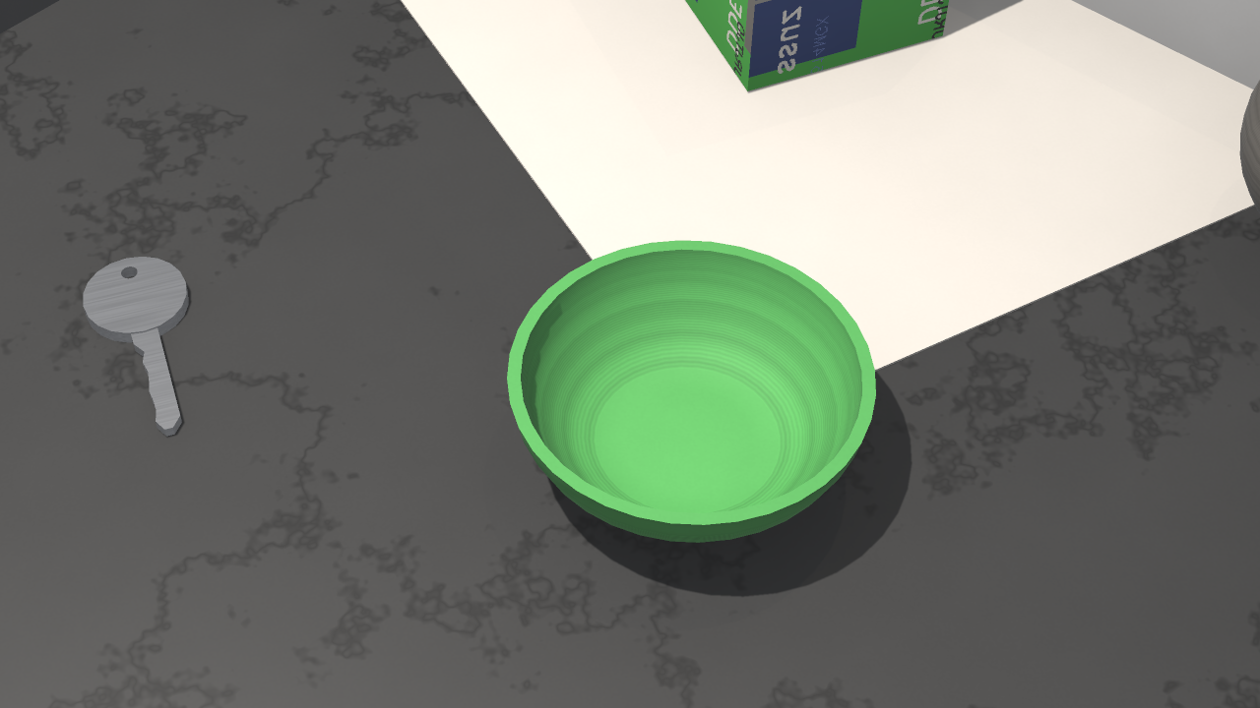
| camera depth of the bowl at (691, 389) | 479 mm |
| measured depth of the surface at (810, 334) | 473 mm |
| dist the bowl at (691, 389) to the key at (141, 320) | 134 mm |
